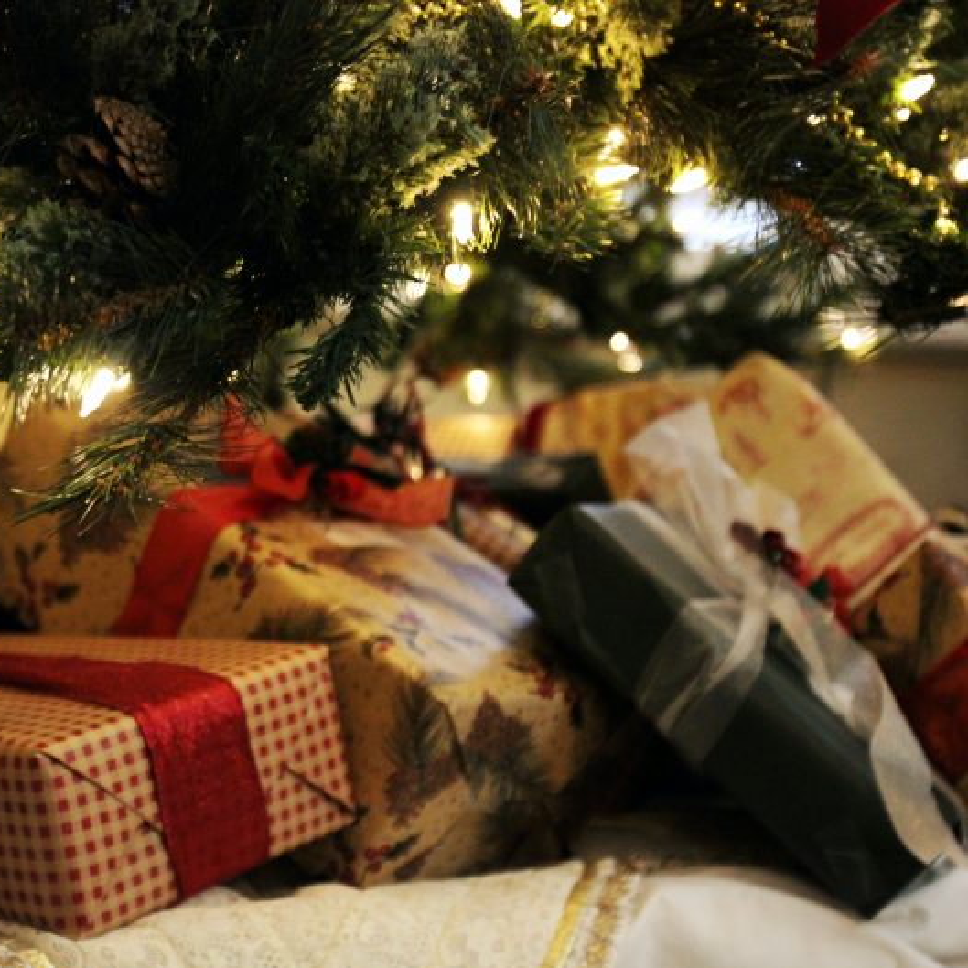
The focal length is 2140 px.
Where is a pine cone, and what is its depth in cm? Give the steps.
Pixel: (119, 158)
Endpoints: (68, 136), (172, 183)
Apparent size = sqrt((172 - 68)^2 + (183 - 136)^2) = 114 px
Physical size ≈ 5.5 cm
Distance from the camera = focal length * physical size / apparent size = 2140 * 5.5 / 114 = 103.2 cm
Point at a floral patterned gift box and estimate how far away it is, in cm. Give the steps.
Pixel: (388, 643)
Endpoints: (4, 462), (580, 785)
Apparent size = sqrt((580 - 4)^2 + (785 - 462)^2) = 660 px
Physical size ≈ 42.2 cm
Distance from the camera = focal length * physical size / apparent size = 2140 * 42.2 / 660 = 136.8 cm
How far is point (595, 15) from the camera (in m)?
1.154
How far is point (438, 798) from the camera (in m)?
1.297
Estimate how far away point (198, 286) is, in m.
1.023
